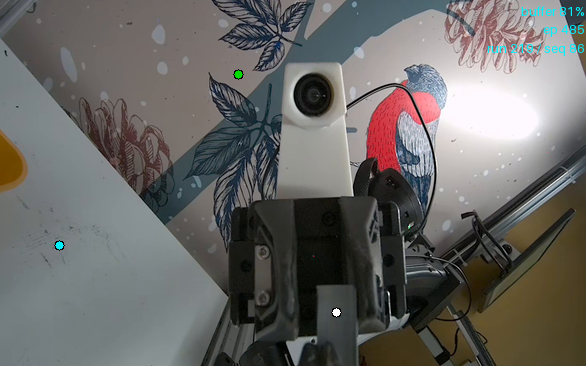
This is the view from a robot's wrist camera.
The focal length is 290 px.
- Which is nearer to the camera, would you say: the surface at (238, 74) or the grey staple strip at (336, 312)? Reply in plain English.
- The grey staple strip at (336, 312) is closer.
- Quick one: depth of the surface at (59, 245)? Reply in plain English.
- About 42.7 cm.
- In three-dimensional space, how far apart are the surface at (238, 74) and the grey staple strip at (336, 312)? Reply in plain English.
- The distance is about 61.2 cm.
